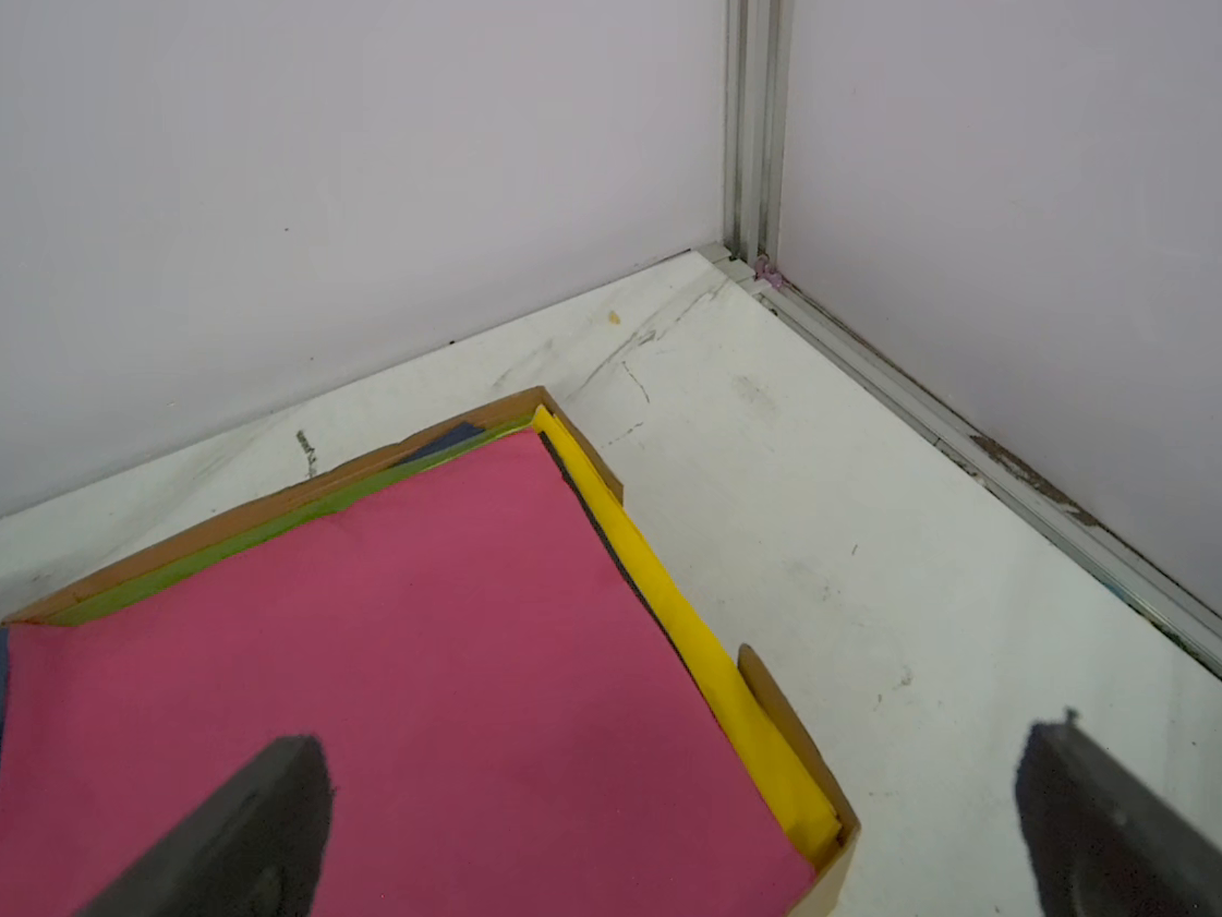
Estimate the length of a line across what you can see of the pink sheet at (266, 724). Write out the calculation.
True size ~ 21.7 cm
Edge pixels: (6, 724), (716, 726)
Size in the image = sqrt((716 - 6)**2 + (726 - 724)**2) = 710 px
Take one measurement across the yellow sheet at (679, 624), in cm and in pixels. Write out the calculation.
True size ~ 19.5 cm
Edge pixels: (536, 411), (831, 852)
Size in the image = sqrt((831 - 536)**2 + (852 - 411)**2) = 531 px
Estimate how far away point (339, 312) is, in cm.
43.4
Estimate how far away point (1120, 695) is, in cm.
28.3
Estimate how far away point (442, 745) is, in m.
0.224
